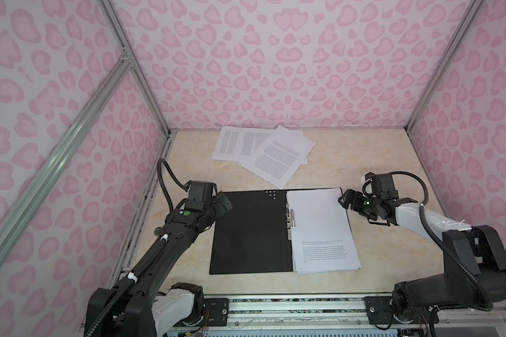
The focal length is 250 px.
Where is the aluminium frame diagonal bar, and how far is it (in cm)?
(124, 63), 90.6 cm
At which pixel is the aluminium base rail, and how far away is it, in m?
(334, 312), 0.757 m
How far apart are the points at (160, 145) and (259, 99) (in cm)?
53.7
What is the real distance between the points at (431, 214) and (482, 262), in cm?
12.3
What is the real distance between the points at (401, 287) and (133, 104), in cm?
110.5
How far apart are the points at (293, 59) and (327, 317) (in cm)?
88.5
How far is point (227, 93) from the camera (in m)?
1.113
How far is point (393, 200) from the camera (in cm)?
68.6
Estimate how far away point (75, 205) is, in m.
0.725
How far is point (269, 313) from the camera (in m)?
0.761
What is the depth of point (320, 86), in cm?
109.3
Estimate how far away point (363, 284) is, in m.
0.807
